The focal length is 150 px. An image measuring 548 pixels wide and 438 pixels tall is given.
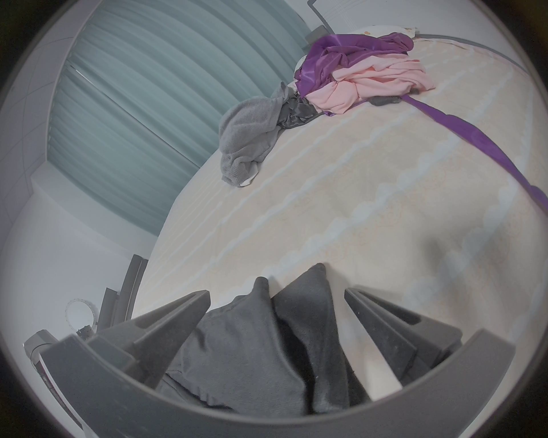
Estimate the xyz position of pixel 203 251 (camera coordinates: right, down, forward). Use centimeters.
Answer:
(-14.1, 6.7, 27.9)

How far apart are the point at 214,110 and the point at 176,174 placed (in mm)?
820

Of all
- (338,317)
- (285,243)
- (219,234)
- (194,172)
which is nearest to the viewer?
(338,317)

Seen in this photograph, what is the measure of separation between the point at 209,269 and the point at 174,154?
161.6 centimetres

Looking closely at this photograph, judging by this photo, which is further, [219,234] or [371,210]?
[219,234]

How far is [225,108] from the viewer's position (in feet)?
3.613

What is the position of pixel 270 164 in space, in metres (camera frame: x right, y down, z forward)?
(-0.005, -0.105, 0.277)

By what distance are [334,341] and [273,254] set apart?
0.102m

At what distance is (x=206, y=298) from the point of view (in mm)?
83

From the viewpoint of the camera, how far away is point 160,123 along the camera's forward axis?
41.79 inches

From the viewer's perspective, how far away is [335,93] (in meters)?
0.201

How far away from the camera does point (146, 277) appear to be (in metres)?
0.655

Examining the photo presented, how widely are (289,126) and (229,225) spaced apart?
0.856 ft

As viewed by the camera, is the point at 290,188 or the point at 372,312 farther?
the point at 290,188

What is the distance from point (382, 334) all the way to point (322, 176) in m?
0.163

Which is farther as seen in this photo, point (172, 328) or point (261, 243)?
point (261, 243)

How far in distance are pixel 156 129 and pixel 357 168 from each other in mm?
1778

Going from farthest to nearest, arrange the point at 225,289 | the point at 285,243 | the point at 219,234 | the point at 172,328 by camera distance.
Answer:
the point at 219,234 → the point at 225,289 → the point at 285,243 → the point at 172,328

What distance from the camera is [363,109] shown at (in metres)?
0.184

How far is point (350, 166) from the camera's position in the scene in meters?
0.151

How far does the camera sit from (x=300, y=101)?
279 mm

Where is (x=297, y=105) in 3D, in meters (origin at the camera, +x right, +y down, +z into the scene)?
(0.056, -0.259, 0.285)

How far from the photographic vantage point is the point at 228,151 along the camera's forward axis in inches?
10.98
